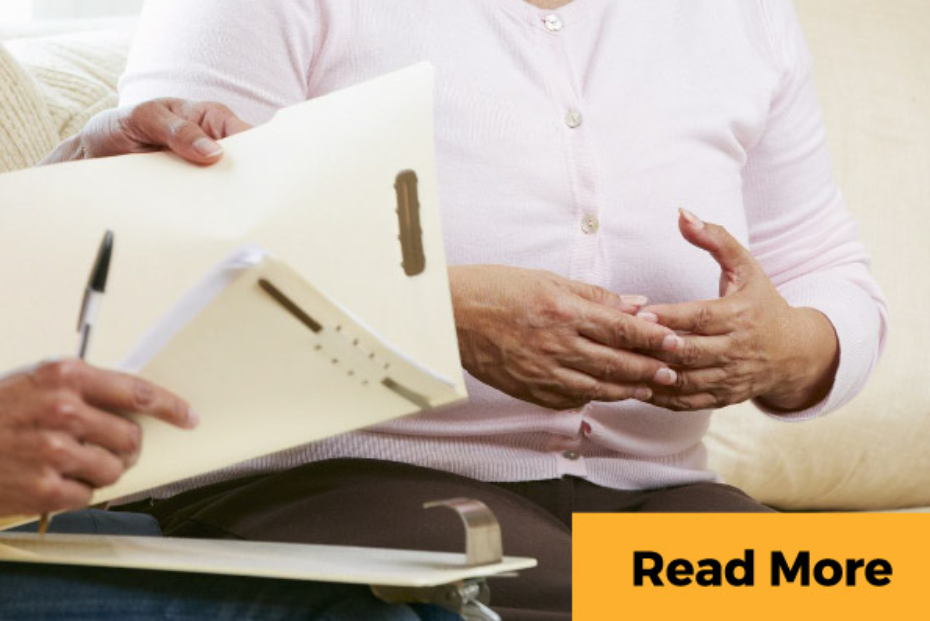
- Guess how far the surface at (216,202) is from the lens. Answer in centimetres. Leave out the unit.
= 111.2
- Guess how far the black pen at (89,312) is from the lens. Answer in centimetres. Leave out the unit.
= 102.8
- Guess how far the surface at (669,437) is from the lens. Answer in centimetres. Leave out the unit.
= 140.6
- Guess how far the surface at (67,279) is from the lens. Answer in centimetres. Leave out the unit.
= 110.3
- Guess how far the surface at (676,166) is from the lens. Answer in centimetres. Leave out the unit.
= 141.0
